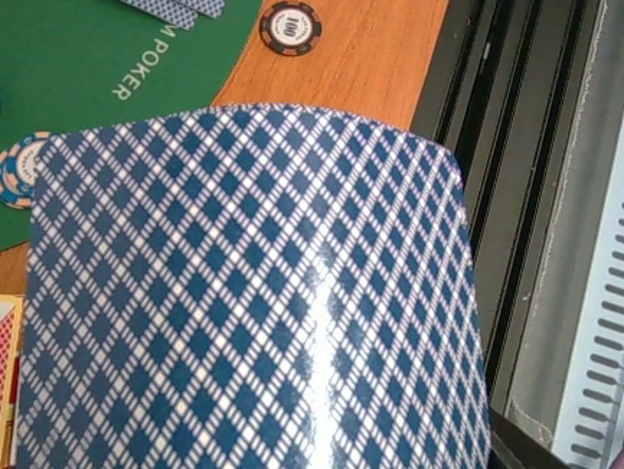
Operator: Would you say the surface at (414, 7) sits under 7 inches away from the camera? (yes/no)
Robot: no
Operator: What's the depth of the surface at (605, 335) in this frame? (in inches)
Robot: 13.7
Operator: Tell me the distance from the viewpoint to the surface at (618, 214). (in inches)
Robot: 14.4
